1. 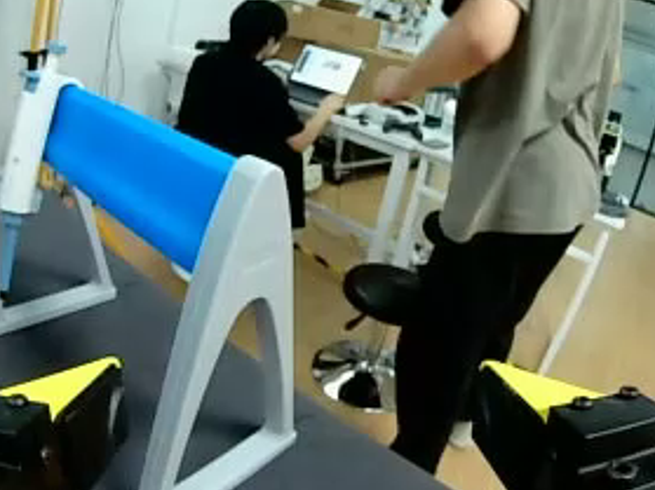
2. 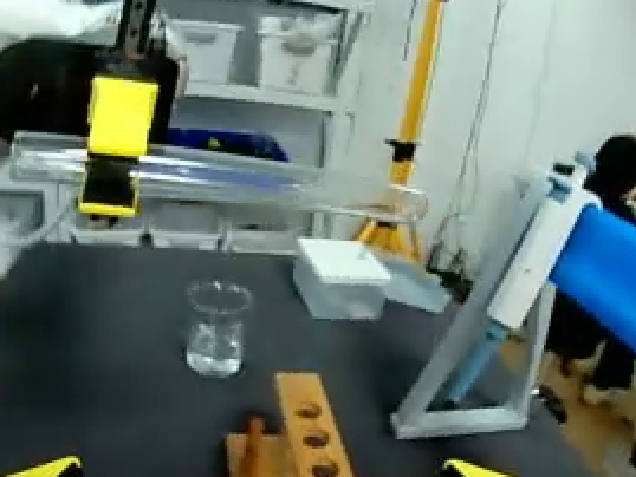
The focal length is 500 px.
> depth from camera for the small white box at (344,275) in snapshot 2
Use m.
The camera is 0.65m from the small white box at (344,275) in snapshot 2.
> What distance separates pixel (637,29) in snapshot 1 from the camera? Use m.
4.30m, roughly.
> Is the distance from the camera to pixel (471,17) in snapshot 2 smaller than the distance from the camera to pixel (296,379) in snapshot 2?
no
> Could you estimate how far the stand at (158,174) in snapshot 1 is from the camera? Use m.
Approximately 0.28m.
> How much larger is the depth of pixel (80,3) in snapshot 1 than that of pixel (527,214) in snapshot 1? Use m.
Something like 1.34m.
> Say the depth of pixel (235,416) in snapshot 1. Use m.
Looks like 0.44m.
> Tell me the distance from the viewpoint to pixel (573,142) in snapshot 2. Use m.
About 2.86m from the camera.
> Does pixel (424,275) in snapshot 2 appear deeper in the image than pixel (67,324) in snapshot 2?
yes
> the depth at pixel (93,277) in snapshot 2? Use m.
0.65m from the camera.
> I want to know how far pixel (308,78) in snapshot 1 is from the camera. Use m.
It's 2.24m away.
